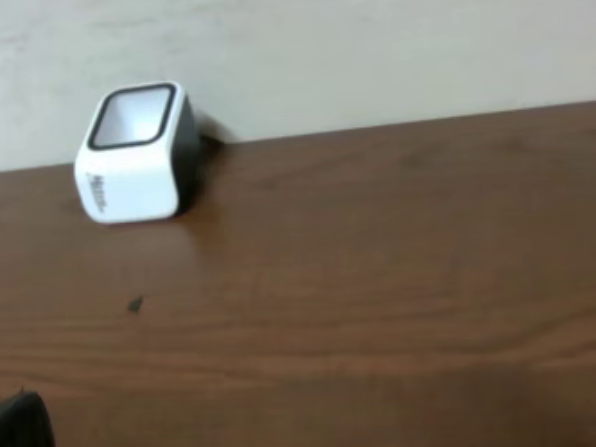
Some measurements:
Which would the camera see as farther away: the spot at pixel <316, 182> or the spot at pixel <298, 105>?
the spot at pixel <298, 105>
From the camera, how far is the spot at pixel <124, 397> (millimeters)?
342 millimeters
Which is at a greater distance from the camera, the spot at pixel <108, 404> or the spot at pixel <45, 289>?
the spot at pixel <45, 289>
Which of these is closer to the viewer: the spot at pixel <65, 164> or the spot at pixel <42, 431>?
the spot at pixel <42, 431>
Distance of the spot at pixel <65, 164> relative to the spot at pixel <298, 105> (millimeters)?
280 millimeters
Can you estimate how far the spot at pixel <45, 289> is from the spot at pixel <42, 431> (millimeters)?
393 millimeters
